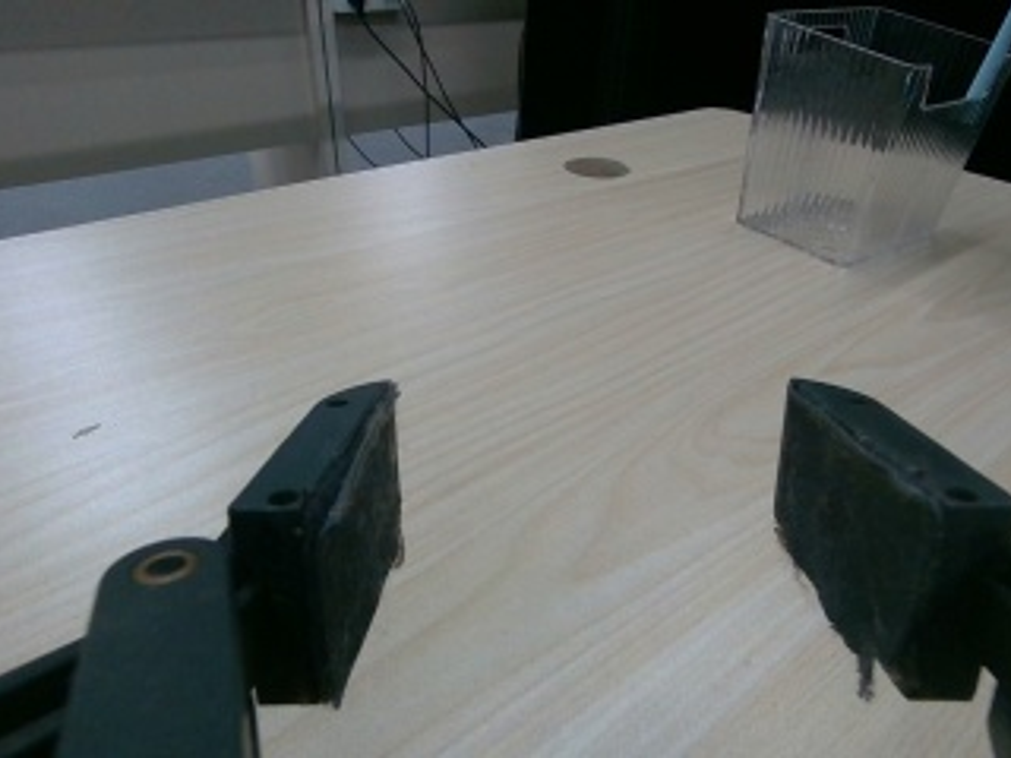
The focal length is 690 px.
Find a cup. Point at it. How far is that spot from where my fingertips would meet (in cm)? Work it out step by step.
Where the fingertips would meet: at (595, 424), depth ≈ 11.4 cm
Cup: at (864, 118), depth ≈ 33.8 cm
Ahead = object depth - fingertip depth = 33.8 - 11.4 = 22.4 cm
Right of the fingertips ≈ 15.2 cm
Down from the fingertips ≈ -13.7 cm
Total distance = √(ahead² + right² + down²) = √(22.4² + 15.2² + (-13.7)²) = 30.3 cm
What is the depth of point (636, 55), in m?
1.40
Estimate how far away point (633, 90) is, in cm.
144.5
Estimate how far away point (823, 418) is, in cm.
8.9
